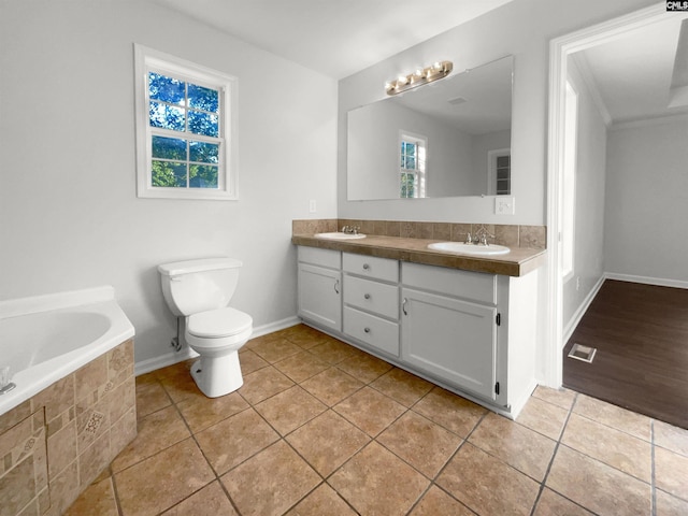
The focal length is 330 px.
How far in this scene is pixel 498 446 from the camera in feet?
4.91

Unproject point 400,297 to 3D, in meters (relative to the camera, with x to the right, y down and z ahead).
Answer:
(0.36, 0.25, 2.10)

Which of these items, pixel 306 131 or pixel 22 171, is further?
pixel 306 131

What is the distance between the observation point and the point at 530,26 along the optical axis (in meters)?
1.94

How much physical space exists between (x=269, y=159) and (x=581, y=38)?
85.6 inches

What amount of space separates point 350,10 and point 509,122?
126cm

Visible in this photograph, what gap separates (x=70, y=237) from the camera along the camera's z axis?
73.2 inches

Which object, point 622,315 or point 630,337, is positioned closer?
point 630,337

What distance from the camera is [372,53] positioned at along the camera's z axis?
8.82ft

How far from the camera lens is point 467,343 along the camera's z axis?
179 cm

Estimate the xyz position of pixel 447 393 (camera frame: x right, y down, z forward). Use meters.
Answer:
(0.61, 0.80, 1.93)

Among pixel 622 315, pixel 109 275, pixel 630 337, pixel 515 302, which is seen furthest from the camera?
pixel 622 315

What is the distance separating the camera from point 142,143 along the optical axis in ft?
6.79

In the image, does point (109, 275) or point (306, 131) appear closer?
point (109, 275)

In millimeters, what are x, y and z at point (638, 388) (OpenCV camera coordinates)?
(1770, 786, 1961)

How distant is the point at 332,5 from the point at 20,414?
2.55 metres

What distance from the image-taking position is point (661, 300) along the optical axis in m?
3.80

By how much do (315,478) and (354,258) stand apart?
1419mm

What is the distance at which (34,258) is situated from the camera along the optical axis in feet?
5.74

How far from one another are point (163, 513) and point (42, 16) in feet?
7.97

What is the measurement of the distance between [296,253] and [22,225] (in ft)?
5.96

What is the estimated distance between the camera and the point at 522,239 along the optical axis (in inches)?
80.0

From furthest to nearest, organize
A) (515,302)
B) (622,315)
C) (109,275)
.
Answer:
(622,315) > (109,275) > (515,302)
